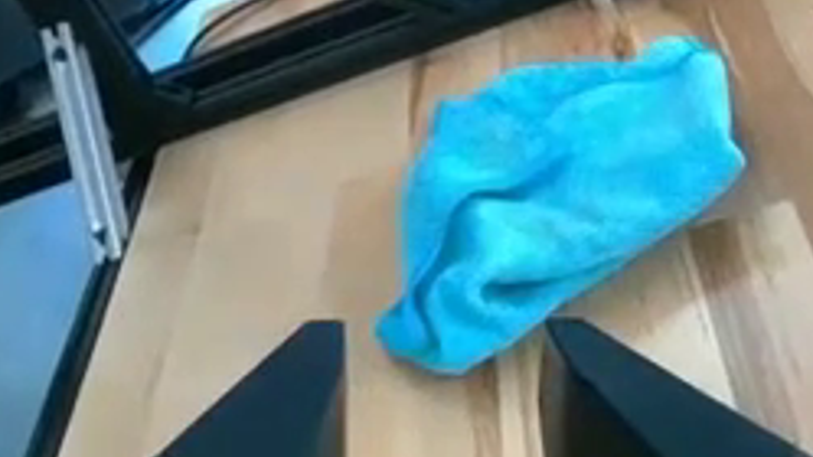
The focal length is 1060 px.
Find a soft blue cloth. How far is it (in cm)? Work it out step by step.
Location: (586, 151)
Endpoints: (406, 273), (718, 58)
Size in pixels = √((718 − 406)² + (273 − 58)²) = 379 px
Physical size ≈ 17.3 cm
Depth = focal length × physical size ÷ size in pixels = 1060 × 17.3 ÷ 379 = 48.4 cm
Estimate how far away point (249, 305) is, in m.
0.549
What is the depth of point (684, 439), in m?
0.077
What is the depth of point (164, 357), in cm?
54.7
